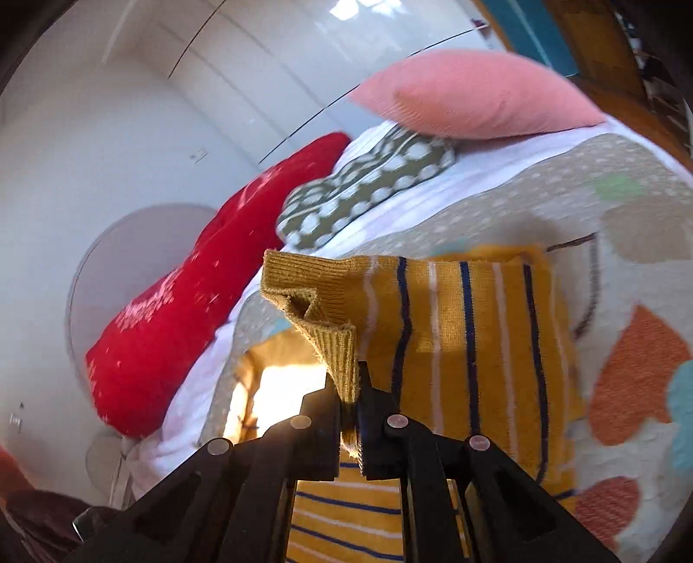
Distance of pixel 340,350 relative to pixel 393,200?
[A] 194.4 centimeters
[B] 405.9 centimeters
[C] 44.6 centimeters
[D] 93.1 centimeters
[C]
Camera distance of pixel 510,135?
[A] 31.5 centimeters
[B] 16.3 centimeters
[A]
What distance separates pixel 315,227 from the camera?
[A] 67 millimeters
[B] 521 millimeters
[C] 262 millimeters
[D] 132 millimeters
[B]
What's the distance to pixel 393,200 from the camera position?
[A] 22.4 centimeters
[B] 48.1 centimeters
[B]
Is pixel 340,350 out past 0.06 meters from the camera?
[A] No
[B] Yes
[B]
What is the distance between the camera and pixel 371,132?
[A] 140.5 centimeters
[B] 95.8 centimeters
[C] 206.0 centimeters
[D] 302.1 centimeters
[B]
